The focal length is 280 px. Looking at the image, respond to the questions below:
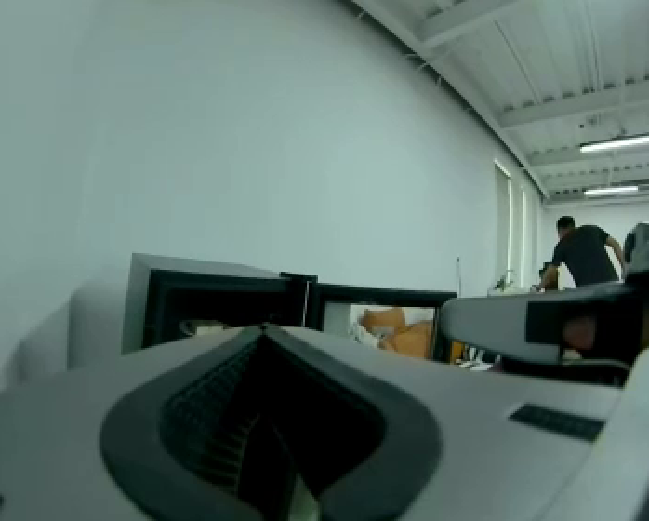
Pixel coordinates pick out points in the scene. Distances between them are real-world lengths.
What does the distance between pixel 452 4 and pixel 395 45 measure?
0.511 metres

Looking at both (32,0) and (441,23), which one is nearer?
(32,0)

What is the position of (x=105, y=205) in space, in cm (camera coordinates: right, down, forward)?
(-68.6, -14.5, 70.4)

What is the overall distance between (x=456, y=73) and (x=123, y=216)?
268.8cm

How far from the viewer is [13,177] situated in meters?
0.357

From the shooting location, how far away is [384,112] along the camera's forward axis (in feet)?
5.224

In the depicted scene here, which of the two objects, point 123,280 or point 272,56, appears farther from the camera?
point 272,56

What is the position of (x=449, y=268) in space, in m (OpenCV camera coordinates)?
(0.980, 0.088, 2.234)

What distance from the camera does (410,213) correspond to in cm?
180.5

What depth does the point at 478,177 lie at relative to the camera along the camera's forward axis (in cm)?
266.4

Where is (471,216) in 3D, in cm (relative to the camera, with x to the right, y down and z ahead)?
(136.6, -35.4, 252.8)

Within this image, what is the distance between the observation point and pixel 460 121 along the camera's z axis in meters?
2.379

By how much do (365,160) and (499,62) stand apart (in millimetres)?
1816

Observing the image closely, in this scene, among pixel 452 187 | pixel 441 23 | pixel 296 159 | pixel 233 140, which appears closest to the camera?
pixel 233 140

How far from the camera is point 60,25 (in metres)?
0.318

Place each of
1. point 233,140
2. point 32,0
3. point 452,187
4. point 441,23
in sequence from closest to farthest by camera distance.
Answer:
1. point 32,0
2. point 233,140
3. point 441,23
4. point 452,187

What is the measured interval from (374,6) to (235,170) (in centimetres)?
141.9

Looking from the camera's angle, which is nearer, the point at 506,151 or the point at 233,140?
the point at 233,140

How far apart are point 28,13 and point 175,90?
2.086 feet

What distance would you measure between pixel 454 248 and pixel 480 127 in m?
1.551

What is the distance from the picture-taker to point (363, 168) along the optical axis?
1482 millimetres

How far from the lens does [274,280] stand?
2.042 ft

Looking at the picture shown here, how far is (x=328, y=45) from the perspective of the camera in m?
1.261
